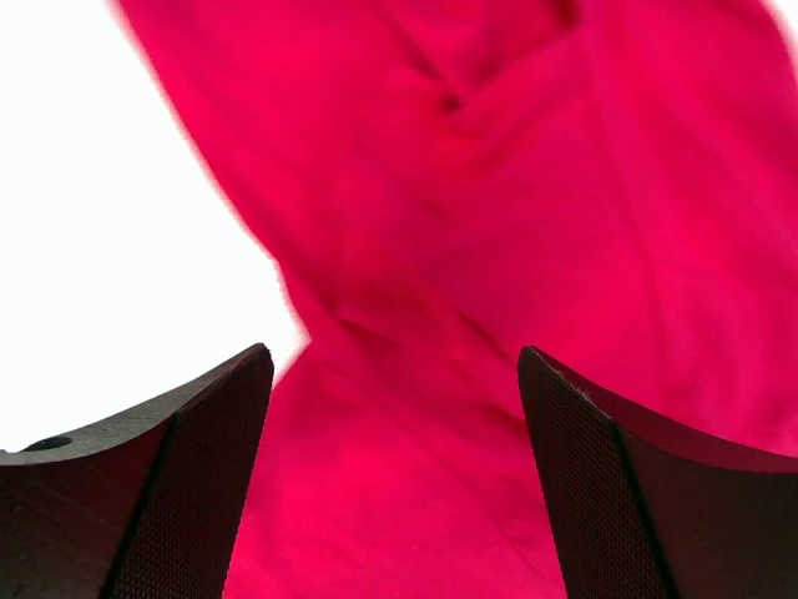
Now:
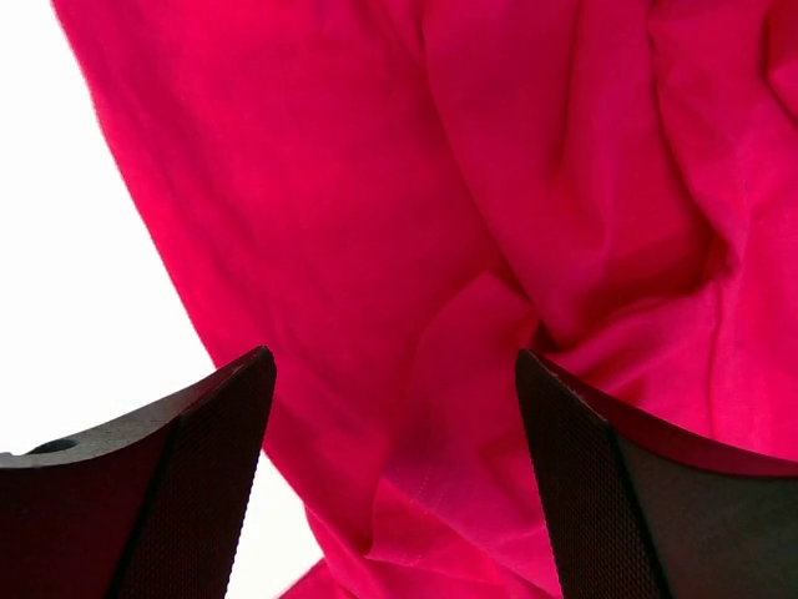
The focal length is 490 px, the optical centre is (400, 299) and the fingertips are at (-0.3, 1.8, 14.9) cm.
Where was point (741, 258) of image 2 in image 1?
[588, 11]
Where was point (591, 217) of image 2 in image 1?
out of view
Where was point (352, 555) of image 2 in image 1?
[324, 316]
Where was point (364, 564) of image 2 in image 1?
[334, 321]
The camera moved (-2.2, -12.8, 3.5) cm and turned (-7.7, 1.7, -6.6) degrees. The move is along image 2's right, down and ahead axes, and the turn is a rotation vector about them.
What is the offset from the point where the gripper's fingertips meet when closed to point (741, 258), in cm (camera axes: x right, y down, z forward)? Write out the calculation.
Match in image 1: (588, 11)
Lens distortion: small
Corrected for the turn = (588, 11) rotated by (7.7, -1.7, 6.6) degrees = (626, -55)
Shift in y = -55 - 258 = -313 px
Pixels from centre = -55 - 299 = -354 px
Depth = (focal length * move down - pixels from centre * move ahead) / shift = (490 * (-12.8) - (-354) * 3.5) / (-313) = (-6272 - (-1239)) / (-313) = -5033 / (-313) = 16.1 cm
Right of the camera = (x - centre x) * depth / focal length = (741 - 400) * 16.1 / 490 = 11.2 cm
Down from the camera = (y - centre y) * depth / focal length = (258 - 299) * 16.1 / 490 = -1.3 cm
Offset = (right, down, depth) - fingertips = (11.2, -1.3, 16.1) - (-0.3, 1.8, 14.9) = (11.5, -3.1, 1.2) cm
Between the fingers? no
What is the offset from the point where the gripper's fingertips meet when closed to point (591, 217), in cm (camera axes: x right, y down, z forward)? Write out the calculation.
Match in image 1: out of view, so can't triangulate
Depth ~ 16.0 cm
Right of the camera = (x - centre x) * depth / focal length = (591 - 400) * 16.0 / 490 = 6.2 cm
Down from the camera = (y - centre y) * depth / focal length = (217 - 299) * 16.0 / 490 = -2.7 cm
Offset = (right, down, depth) - fingertips = (6.2, -2.7, 16.0) - (-0.3, 1.8, 14.9) = (6.5, -4.5, 1.1) cm
Between the fingers? no
